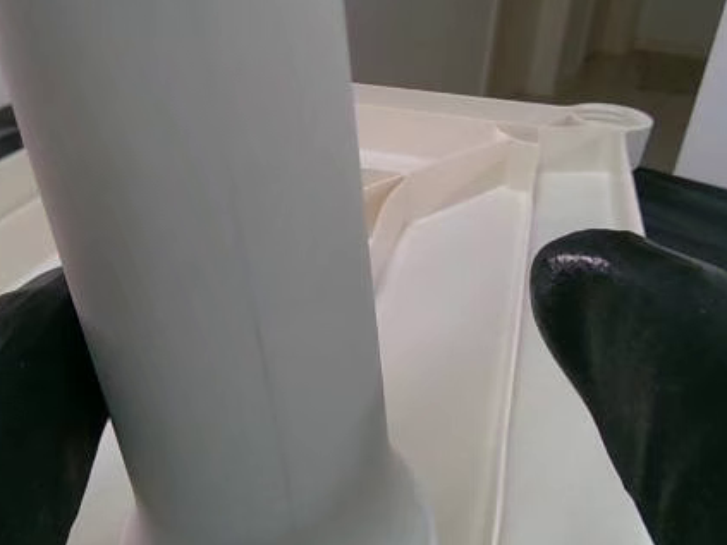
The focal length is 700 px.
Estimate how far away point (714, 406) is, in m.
0.064
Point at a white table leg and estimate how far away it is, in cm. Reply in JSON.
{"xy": [210, 196], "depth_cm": 6.5}
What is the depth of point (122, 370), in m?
0.076
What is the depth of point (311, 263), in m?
0.070
